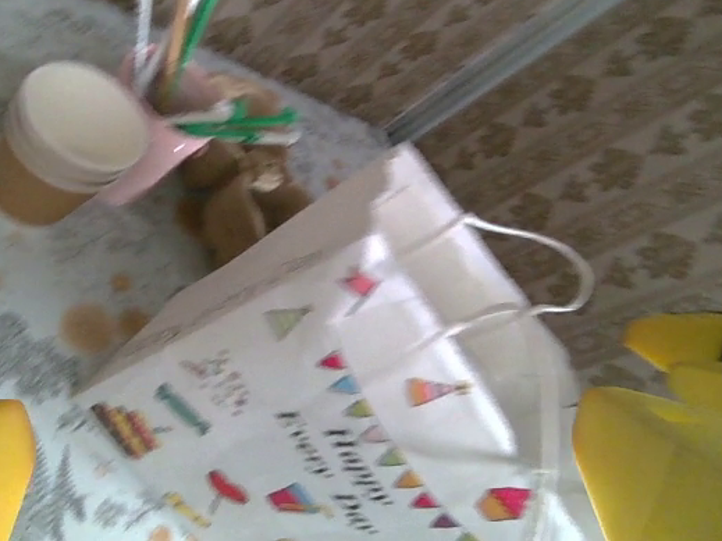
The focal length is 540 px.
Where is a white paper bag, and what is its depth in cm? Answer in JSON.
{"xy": [303, 405], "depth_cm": 28.3}
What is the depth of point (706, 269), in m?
0.696
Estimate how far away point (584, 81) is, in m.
0.835
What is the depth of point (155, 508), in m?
0.393
